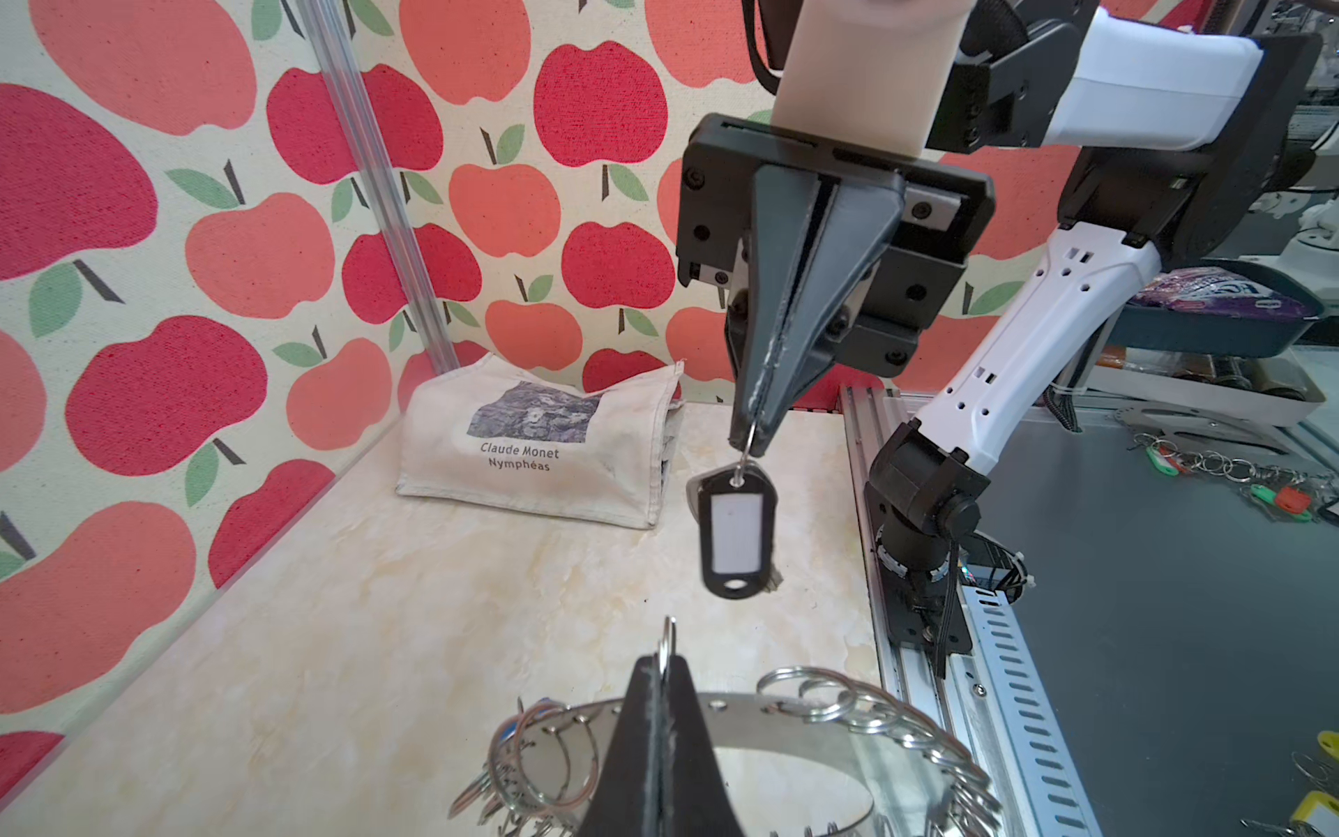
Edge to edge, the black tag @ (736, 513) spans 2 cm.
Measured along its longest side, the black tag @ (736, 513) is about 4 cm.
Out of the cream cloth bag and the black tag @ (736, 513), closest to the camera is the black tag.
The Euclidean distance from the cream cloth bag @ (518, 443) to the black tag @ (736, 513) measures 50 cm.
